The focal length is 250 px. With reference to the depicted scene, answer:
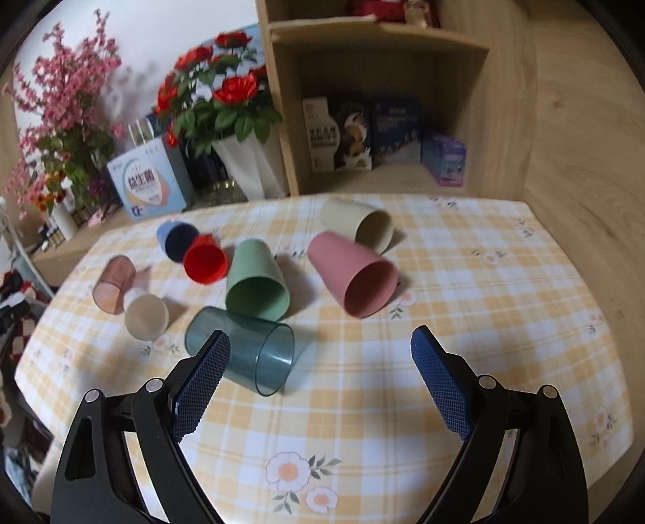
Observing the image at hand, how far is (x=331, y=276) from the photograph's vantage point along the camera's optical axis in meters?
0.26

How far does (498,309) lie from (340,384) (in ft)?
0.70

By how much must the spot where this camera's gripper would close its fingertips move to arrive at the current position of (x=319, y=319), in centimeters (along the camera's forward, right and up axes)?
(15.1, 0.0, -2.2)

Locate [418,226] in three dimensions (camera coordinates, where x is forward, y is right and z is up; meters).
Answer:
(0.393, 0.168, 0.069)

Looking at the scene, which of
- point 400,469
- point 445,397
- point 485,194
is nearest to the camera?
point 445,397

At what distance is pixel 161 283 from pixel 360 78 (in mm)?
750

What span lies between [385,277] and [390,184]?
0.39 metres

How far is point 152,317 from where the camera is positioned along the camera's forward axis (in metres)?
0.27

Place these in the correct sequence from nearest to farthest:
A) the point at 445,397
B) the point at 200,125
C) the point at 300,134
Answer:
1. the point at 445,397
2. the point at 200,125
3. the point at 300,134

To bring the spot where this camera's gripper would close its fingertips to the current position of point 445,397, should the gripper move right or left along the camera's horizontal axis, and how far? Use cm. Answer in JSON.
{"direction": "right", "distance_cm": 4.6}

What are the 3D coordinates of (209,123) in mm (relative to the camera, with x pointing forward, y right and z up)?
(379, -206, 271)

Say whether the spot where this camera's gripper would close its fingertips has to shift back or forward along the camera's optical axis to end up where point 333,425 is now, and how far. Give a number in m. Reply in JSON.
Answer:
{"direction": "forward", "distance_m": 0.059}

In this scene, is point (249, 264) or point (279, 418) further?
point (249, 264)

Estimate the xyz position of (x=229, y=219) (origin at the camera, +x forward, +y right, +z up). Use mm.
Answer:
(493, -186, 102)

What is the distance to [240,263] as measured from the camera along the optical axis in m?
0.27

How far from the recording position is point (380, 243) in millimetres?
352

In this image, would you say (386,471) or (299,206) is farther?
(299,206)

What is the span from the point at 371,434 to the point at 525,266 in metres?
0.33

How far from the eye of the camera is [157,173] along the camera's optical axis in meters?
0.57

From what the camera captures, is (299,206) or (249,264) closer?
(249,264)

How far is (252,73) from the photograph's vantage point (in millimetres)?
401

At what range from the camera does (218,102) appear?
1.132 ft

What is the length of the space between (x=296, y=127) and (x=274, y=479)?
1.945ft

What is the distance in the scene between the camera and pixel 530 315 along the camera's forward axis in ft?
0.75

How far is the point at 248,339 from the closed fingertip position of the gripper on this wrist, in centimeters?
8.7

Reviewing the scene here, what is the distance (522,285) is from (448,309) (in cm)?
13.8

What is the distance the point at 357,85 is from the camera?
0.60 m
